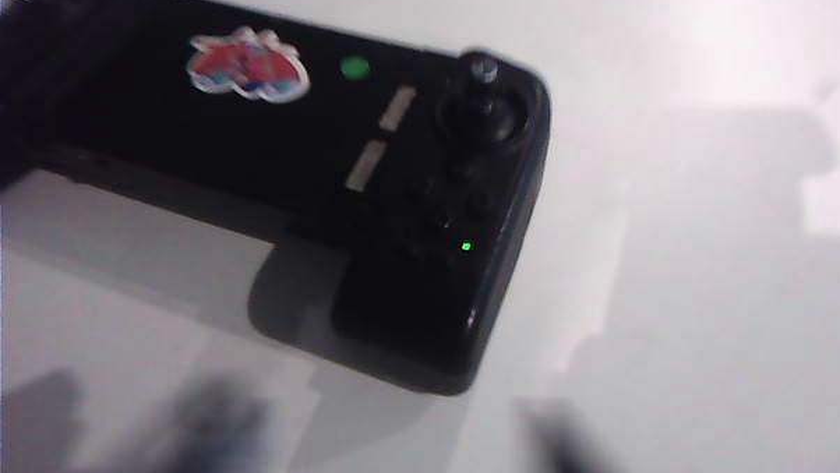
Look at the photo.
What's the z-distance of the remote control from the camera? -> 208 mm
How far must I translate sideways so my jaws align with the remote control? -> 55 mm left
